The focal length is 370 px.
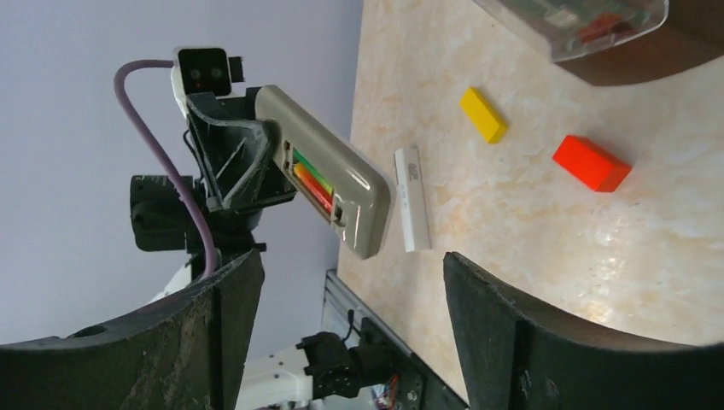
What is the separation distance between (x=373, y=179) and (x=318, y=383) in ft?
1.428

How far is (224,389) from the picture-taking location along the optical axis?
0.350 ft

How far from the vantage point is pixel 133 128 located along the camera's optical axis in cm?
64.9

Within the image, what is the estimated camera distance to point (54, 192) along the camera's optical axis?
619 mm

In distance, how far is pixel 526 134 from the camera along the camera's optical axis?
15.02 inches

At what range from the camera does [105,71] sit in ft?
2.019

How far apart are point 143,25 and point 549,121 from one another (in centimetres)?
65.9

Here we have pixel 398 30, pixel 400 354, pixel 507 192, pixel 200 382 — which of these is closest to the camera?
pixel 200 382

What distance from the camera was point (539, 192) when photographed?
1.203ft

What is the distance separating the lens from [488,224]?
1.399 ft

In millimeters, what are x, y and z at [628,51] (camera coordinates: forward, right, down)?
(245, 179, -105)

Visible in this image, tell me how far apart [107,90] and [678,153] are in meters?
0.770

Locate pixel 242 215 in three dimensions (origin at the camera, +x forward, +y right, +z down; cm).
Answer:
(36.0, -11.7, 0.8)

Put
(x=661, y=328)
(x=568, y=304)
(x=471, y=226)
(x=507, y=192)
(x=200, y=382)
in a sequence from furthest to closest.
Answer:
(x=471, y=226) > (x=507, y=192) > (x=568, y=304) > (x=661, y=328) > (x=200, y=382)

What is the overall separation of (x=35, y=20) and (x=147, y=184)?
0.473 metres

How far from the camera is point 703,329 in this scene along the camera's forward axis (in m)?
0.249

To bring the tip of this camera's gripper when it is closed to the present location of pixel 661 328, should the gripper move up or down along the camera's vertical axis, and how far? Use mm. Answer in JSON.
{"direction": "down", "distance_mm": 69}

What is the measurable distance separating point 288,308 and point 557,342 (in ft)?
2.752

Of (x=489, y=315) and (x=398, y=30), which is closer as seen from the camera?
(x=489, y=315)

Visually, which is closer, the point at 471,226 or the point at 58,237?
the point at 471,226

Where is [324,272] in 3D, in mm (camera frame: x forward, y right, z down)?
(874, -90, 155)

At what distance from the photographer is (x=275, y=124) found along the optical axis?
222 millimetres

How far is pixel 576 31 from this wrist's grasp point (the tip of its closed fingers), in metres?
0.222

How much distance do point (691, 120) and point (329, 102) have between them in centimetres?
63.4

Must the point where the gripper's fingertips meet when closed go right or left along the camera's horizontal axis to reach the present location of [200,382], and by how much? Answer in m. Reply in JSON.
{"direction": "left", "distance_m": 0.036}

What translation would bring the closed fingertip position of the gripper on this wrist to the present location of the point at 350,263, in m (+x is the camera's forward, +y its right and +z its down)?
(0.620, -0.021, 0.096)

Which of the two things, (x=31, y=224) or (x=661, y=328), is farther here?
(x=31, y=224)
